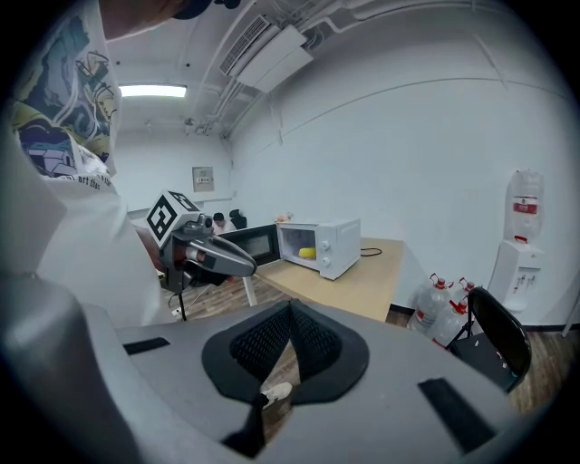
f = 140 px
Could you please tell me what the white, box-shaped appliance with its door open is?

It is a microwave oven.

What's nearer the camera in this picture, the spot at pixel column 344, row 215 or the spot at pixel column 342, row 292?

spot at pixel column 342, row 292

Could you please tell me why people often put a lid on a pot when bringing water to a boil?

A lid traps heat and steam, so the water boils sooner and uses less energy.

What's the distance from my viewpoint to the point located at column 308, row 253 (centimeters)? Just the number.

73.9

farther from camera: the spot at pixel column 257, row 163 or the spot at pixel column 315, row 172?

spot at pixel column 257, row 163

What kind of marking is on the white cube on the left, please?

It has black-and-white square markers, similar to the tags used for visual tracking.

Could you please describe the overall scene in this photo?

This is a wide-angle view of a white-walled room, with a dark gripper in the foreground and a person in a white printed shirt on the left. A second hand-held gripper is near a table with an open appliance on it. Large plastic bottles and a black chair can be seen on the right.

